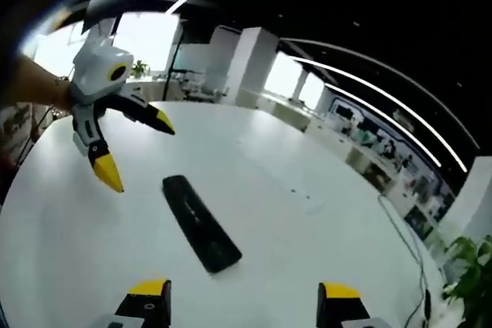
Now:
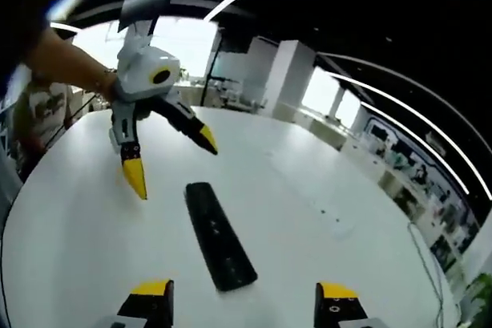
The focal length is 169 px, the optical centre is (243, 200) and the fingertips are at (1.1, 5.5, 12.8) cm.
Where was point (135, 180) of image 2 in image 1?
[108, 175]
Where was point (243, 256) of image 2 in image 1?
[227, 238]
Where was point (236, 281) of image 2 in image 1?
[223, 262]
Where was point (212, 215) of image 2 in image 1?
[191, 205]
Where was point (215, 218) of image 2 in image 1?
[195, 207]
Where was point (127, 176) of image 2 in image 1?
[99, 174]
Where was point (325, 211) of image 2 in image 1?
[295, 190]
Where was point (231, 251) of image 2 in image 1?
[214, 235]
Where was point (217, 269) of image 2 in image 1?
[204, 253]
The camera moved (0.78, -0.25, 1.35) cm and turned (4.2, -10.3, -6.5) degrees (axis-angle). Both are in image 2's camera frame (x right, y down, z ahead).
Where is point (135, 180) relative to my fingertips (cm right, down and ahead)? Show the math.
In image 1: (108, 175)
Lens distortion: too large to triangulate
Depth by eye ≈ 16.1 cm
Right of the camera ≈ -12.0 cm
Down from the camera ≈ -2.3 cm
From the fingertips = (right, down, depth) - fingertips = (-12.0, -2.3, 16.1) - (1.1, 5.5, 12.8) = (-13.1, -7.8, 3.3) cm
Would closing now pinch that exact spot? no
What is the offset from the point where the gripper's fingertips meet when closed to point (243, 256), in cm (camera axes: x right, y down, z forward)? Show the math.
In image 1: (227, 238)
Lens distortion: small
Without the rotation = (227, 238) rotated by (-4.2, 10.3, 6.5) degrees = (252, 251)
Parallax in x = 252 - 243 = 9 px, too small to triangulate
Depth by eye ≈ 16.7 cm
Right of the camera ≈ 0.1 cm
Down from the camera ≈ 5.7 cm
From the fingertips = (right, down, depth) - fingertips = (0.1, 5.7, 16.7) - (1.1, 5.5, 12.8) = (-1.0, 0.2, 3.9) cm
Would closing now pinch that exact spot? no
